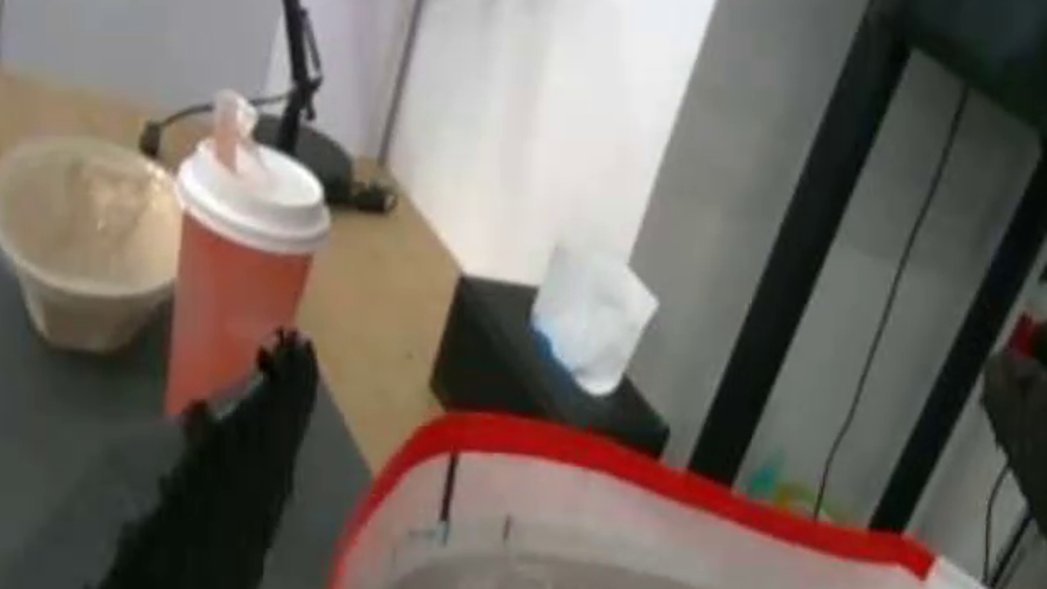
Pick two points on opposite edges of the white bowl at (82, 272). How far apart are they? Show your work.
Physical size: about 17.3 cm
Edge pixels: (82, 140), (82, 350)
Apparent size = 350 - 140 = 210 px
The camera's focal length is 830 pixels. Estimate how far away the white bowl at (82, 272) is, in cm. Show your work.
Depth = focal length * physical size / apparent size = 830 * 17.3 / 210 = 68.4 cm
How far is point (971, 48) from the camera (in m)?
0.718
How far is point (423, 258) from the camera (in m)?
1.049
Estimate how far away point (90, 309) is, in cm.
58.9
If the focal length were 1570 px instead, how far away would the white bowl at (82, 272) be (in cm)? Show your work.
Depth = focal length * physical size / apparent size = 1570 * 17.3 / 210 = 129.3 cm
